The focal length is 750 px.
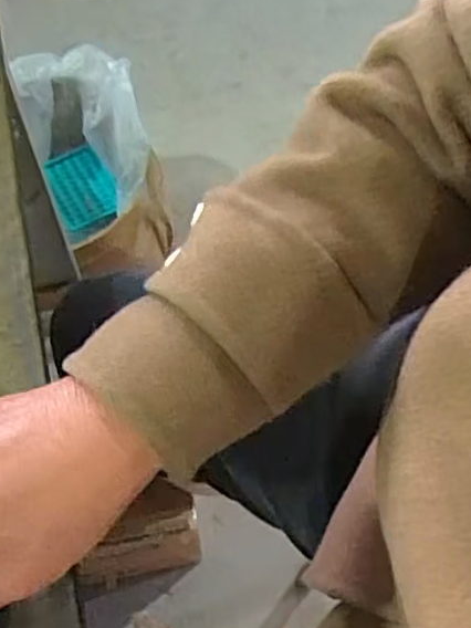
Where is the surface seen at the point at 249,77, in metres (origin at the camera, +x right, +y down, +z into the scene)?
(0.025, -0.475, 1.542)

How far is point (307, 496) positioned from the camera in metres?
0.473

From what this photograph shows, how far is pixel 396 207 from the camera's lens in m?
0.296

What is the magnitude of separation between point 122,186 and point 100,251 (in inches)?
5.53

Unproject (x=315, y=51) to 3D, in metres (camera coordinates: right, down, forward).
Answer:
(0.162, -0.539, 1.586)

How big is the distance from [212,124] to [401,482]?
130.0 cm

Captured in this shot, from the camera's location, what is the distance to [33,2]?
1576mm

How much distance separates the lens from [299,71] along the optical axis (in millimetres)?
1547

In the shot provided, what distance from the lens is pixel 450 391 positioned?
247mm

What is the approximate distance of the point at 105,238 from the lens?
0.943m

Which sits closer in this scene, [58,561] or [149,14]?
[58,561]

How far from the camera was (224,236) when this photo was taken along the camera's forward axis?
0.287 meters

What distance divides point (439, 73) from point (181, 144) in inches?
45.63

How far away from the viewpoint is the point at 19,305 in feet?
1.317

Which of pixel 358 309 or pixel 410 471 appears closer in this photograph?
pixel 410 471

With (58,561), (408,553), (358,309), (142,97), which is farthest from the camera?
(142,97)

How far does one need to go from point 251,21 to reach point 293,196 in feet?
4.610

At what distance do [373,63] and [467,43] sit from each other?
6.3cm

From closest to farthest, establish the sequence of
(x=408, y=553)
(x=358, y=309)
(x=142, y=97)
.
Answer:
1. (x=408, y=553)
2. (x=358, y=309)
3. (x=142, y=97)

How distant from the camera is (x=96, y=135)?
1025mm

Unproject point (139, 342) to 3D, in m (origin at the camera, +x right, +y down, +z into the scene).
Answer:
(-0.035, 0.010, 0.273)

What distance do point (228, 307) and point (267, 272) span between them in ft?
0.064
